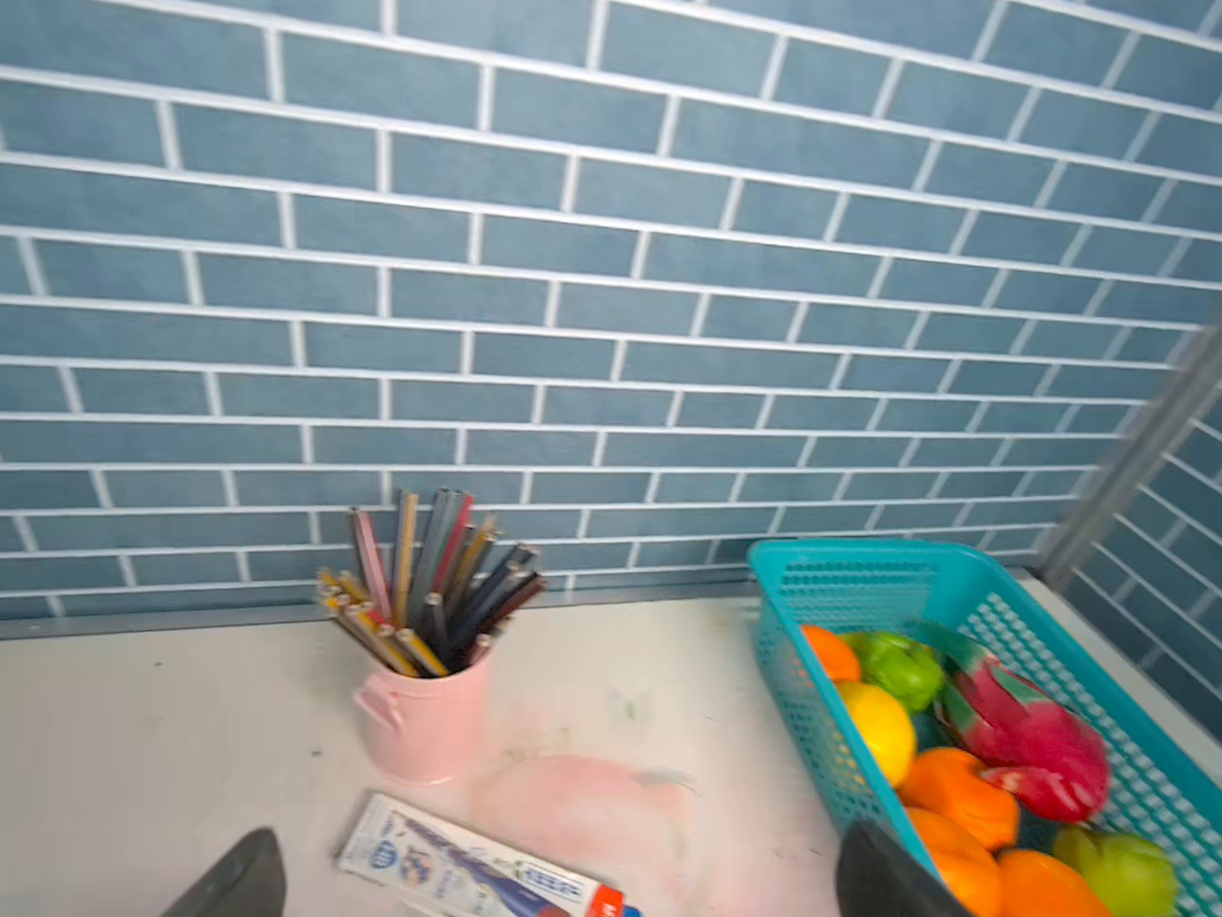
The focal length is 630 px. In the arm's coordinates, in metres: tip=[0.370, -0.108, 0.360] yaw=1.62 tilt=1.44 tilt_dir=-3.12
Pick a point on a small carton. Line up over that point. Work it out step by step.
Small carton: pixel (469, 879)
Going straight down, the gripper lands: below the image
Offset right in the image ≈ 0.007 m
Offset up in the image ≈ 0.158 m
Image right, in the arm's axes = (cos(yaw), sin(yaw)) = (cos(1.62), sin(1.62)) = (-0.049, 0.999)
Image up, in the arm's axes = (-sin(yaw), cos(yaw)) = (-0.999, -0.049)
Move = offset right × image right + offset up × image up = 0.007 × (-0.049, 0.999) + 0.158 × (-0.999, -0.049) = (-0.158, -0.001) m
Goal = tip + move = (0.370, -0.108) + (-0.158, -0.001) = (0.212, -0.109) m
Length of the move = √((-0.158)² + (-0.001)²) = 0.158 m
Lined up before moving (within 0.02 m)? 0.158 ≥ 0.02, so no
